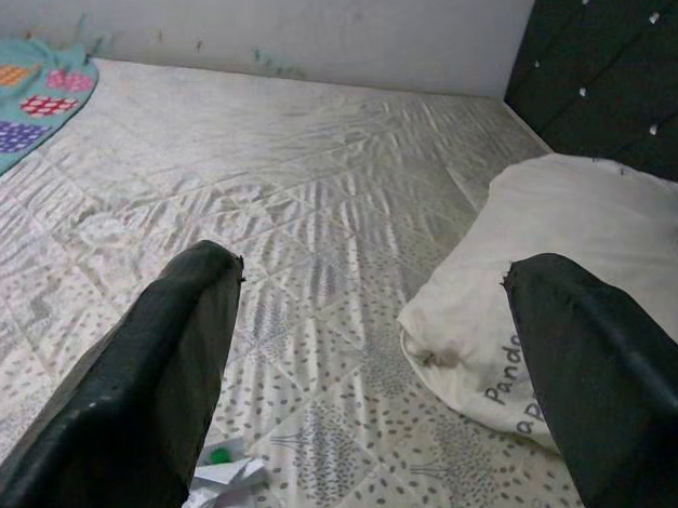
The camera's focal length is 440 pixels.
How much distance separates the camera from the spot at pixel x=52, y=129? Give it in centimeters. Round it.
97 cm
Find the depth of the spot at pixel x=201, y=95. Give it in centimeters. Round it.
123 cm
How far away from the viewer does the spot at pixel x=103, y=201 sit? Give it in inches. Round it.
30 in
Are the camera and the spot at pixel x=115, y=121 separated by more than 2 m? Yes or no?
no
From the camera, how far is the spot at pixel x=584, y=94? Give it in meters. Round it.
1.06 m
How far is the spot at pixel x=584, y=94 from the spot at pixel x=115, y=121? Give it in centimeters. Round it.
114 cm
